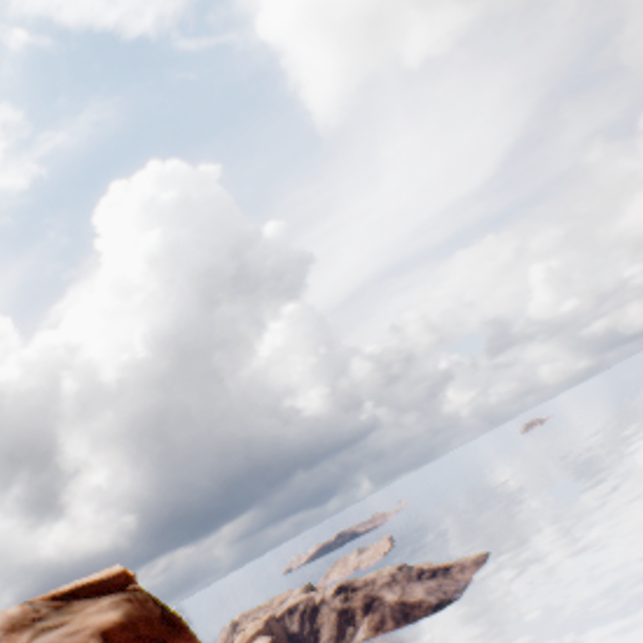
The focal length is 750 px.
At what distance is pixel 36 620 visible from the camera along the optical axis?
16.9 meters

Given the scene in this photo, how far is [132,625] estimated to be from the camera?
1736 centimetres

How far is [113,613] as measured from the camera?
57.4ft

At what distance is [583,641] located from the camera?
8402 cm
